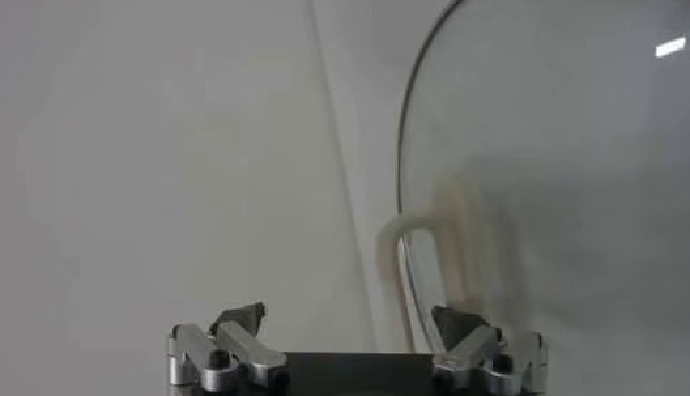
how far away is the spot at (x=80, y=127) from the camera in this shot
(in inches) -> Around 18.6 in.
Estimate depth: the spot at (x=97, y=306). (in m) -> 0.466 m, roughly.
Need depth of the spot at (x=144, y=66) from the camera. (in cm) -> The camera is 48.7 cm from the spot at (x=144, y=66).
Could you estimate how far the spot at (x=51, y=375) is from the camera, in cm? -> Close to 45.4 cm.
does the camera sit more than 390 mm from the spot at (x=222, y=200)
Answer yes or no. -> yes
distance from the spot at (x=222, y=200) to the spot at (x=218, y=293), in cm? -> roughly 10.7 cm
